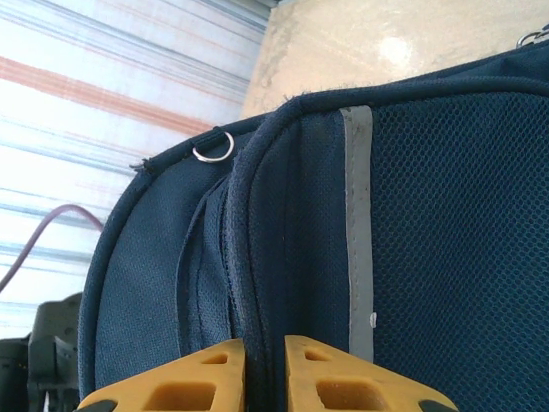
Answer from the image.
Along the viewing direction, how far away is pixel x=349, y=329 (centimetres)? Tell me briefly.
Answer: Around 11.1 cm.
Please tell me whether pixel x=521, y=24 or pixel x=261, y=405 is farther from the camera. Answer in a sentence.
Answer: My answer is pixel x=521, y=24.
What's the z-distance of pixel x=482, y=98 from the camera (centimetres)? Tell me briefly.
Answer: Roughly 11.8 cm from the viewpoint.
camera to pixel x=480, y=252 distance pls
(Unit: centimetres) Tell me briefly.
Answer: About 12.3 cm from the camera.
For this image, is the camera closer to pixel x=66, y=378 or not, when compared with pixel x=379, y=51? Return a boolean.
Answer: True
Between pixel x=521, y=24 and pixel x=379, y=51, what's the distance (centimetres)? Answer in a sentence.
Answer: It's about 14.9 cm.
